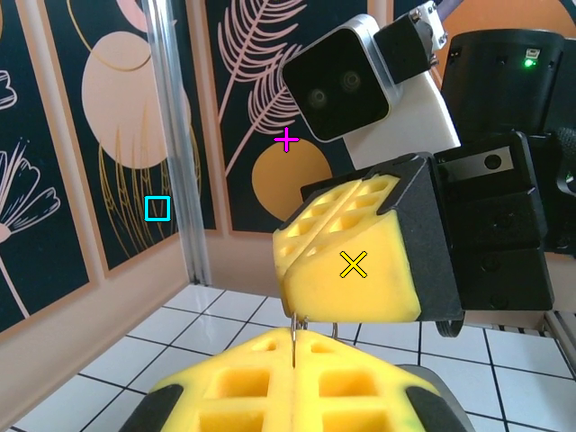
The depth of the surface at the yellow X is 103 mm.
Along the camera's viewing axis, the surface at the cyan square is 760 mm out.
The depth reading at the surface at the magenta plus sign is 713 mm.
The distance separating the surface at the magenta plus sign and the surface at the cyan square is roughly 312 mm.
